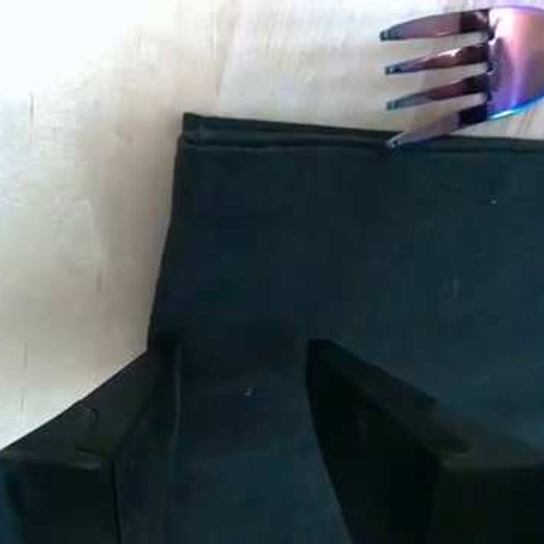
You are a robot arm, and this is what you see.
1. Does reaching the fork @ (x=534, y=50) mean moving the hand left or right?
right
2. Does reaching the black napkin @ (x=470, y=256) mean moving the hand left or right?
right
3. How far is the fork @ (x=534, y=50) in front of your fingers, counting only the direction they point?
approximately 0.03 m
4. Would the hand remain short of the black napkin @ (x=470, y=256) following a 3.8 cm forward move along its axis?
nope
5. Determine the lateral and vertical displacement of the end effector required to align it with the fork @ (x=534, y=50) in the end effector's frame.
right 0.07 m and up 0.07 m
